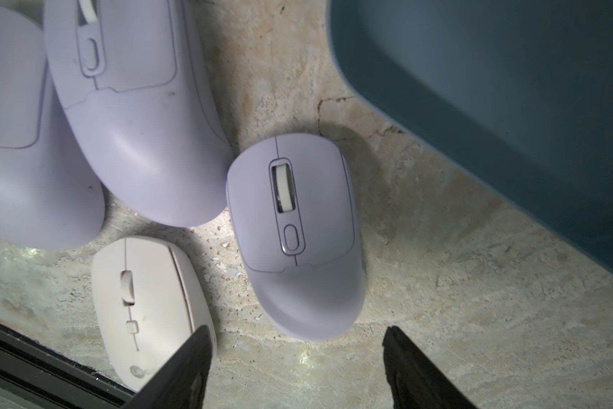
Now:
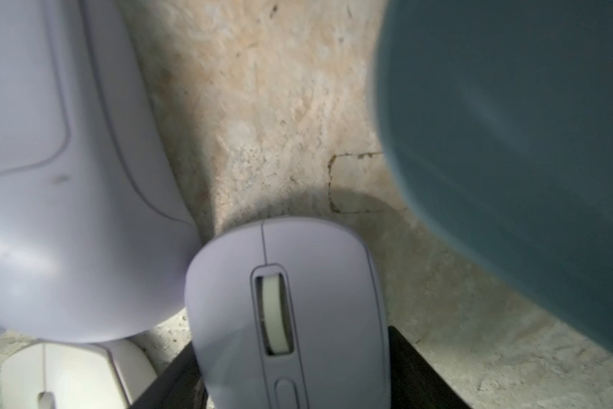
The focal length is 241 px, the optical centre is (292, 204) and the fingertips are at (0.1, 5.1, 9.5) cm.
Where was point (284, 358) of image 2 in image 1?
[289, 213]
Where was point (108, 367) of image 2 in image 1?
[169, 254]
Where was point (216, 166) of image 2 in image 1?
[245, 110]
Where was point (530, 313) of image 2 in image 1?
[466, 216]
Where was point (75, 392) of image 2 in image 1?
[146, 272]
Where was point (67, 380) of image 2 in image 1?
[140, 263]
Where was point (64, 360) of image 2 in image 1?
[139, 249]
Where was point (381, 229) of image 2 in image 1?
[355, 152]
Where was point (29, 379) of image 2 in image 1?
[114, 263]
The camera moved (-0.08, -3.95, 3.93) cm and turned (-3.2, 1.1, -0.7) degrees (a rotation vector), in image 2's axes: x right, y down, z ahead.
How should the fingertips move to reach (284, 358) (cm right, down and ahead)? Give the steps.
Same point in image 1: (289, 213)
Lens distortion: small
With the camera's turn undone = (289, 213) rotated by (3.2, -1.1, 0.7) degrees = (284, 199)
Parallax in y = 199 - 358 = -159 px
Pixels from centre = 199 - 204 = -5 px
Depth = (focal length * move down - pixels from centre * move ahead) / parallax = (241 * (-3.95) - (-5) * 3.93) / (-159) = (-951.95 - (-19.65)) / (-159) = -932.3 / (-159) = 5.9 cm
Right of the camera: about -0.2 cm
Down from the camera: about 3.5 cm
Offset = (right, down, depth) - fingertips = (-0.2, 3.5, 5.9) - (0.1, 5.1, 9.5) = (-0.3, -1.6, -3.6) cm
Between the fingers? no
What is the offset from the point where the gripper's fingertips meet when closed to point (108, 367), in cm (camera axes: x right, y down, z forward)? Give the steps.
Same point in image 1: (169, 254)
Lens distortion: small
With the camera's turn undone = (169, 254) rotated by (3.2, -1.1, 0.7) degrees = (164, 239)
Parallax in y = 239 - 367 = -128 px
Pixels from centre = 239 - 204 = 35 px
Depth = (focal length * move down - pixels from centre * move ahead) / parallax = (241 * (-3.95) - 35 * 3.93) / (-128) = (-951.95 - 137.55) / (-128) = -1089.5 / (-128) = 8.5 cm
Right of the camera: about -6.5 cm
Down from the camera: about 5.4 cm
Offset = (right, down, depth) - fingertips = (-6.5, 5.4, 8.5) - (0.1, 5.1, 9.5) = (-6.6, 0.3, -1.0) cm
Between the fingers? no
